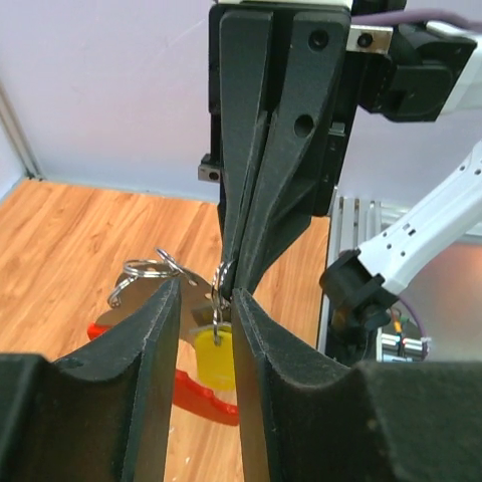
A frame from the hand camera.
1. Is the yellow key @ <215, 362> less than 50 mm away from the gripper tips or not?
yep
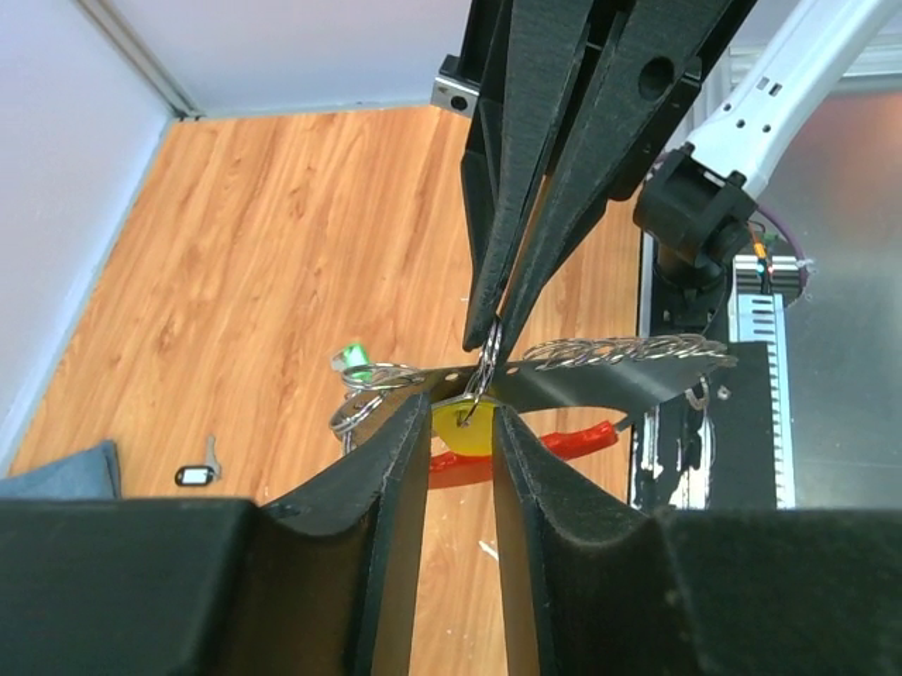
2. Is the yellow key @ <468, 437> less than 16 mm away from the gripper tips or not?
nope
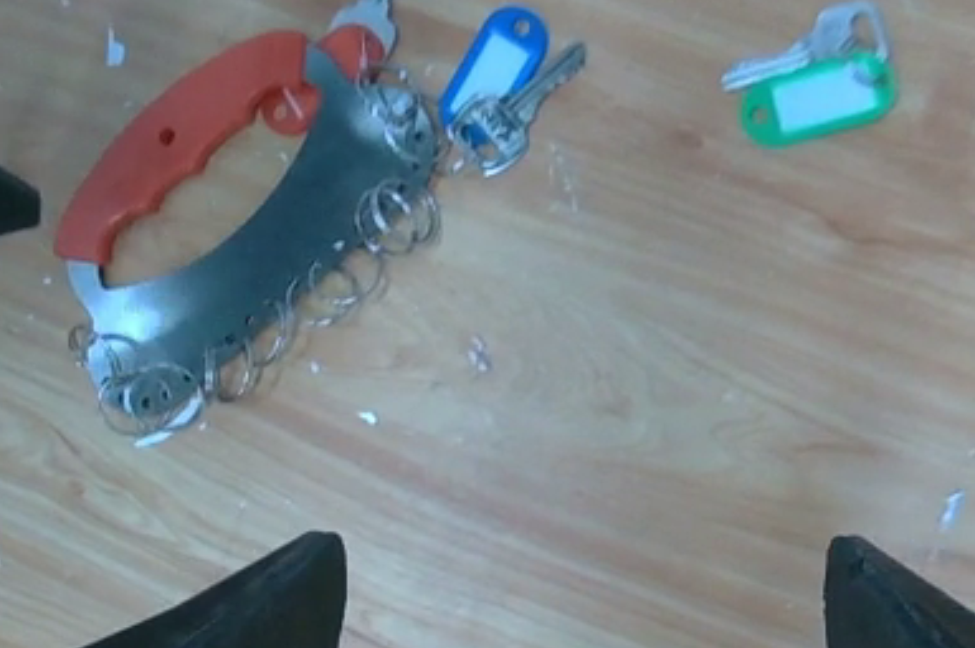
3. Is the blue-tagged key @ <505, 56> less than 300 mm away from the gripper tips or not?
yep
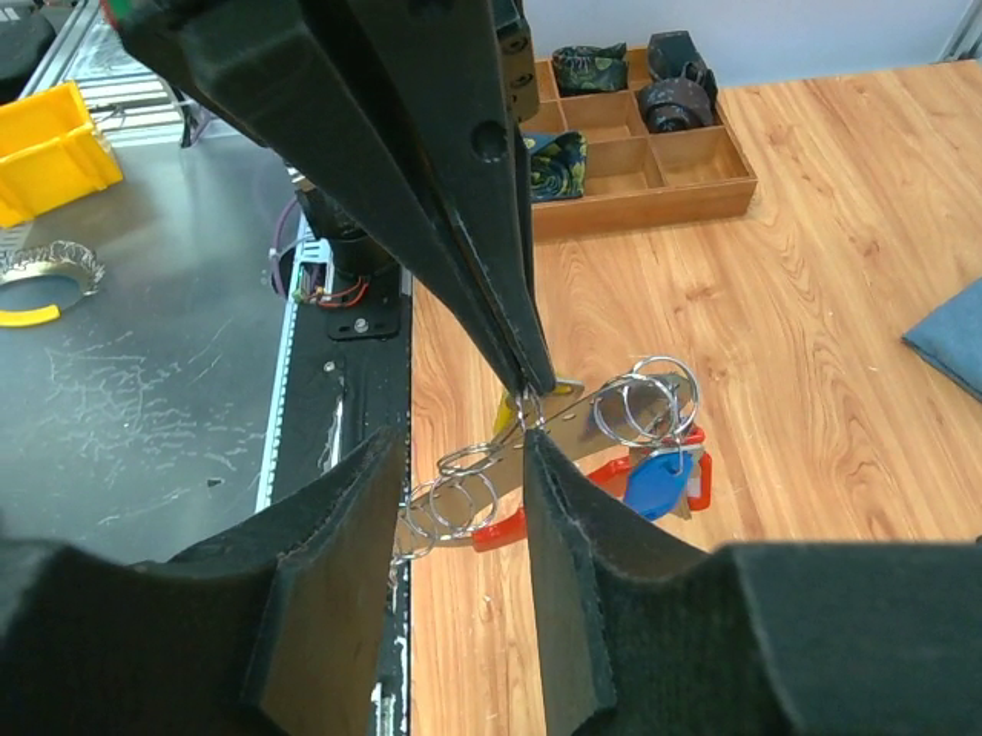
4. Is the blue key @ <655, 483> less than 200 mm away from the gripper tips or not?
yep
